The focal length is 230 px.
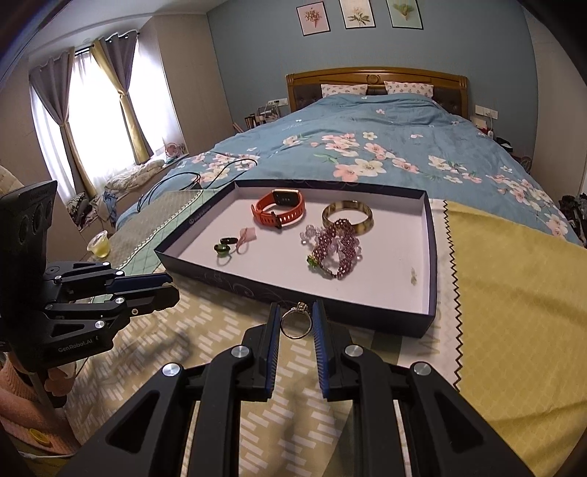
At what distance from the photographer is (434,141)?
0.79 meters

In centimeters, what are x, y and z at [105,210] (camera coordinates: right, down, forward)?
(-167.5, -39.0, 144.3)

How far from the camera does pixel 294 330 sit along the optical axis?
172 millimetres

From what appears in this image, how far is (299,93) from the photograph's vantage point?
1886 millimetres

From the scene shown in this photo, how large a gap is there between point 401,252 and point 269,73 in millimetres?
2670

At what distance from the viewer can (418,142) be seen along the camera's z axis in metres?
0.77

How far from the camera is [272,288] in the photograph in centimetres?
17.3

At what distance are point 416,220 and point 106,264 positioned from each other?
34.1cm

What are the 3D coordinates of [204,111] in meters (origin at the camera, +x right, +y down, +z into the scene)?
(-1.067, -1.685, 2.125)

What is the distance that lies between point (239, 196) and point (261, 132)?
104.0 centimetres

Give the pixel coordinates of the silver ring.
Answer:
(295, 323)

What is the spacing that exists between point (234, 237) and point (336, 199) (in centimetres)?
14.6

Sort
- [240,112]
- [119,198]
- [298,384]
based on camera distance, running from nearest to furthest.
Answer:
[298,384] < [119,198] < [240,112]

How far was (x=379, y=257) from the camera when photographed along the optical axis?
0.21 meters

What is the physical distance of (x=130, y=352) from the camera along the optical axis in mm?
168

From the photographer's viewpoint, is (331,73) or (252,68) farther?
(252,68)

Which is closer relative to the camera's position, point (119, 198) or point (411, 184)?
point (411, 184)

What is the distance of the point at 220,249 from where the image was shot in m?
0.25
